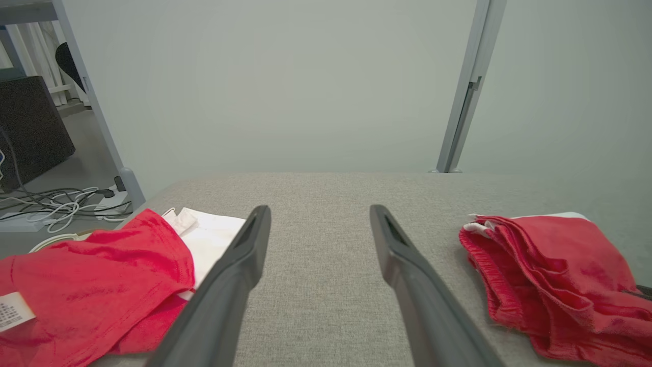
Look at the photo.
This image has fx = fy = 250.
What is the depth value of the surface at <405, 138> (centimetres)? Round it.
Approximately 72 centimetres.

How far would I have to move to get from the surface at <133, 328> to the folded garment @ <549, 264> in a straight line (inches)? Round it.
Around 12 inches, point to point.

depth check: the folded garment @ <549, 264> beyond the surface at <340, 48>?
No.

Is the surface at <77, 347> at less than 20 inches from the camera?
Yes.

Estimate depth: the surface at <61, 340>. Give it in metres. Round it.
About 0.17 metres from the camera.

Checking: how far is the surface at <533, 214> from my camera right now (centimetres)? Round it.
Estimated at 33 centimetres.

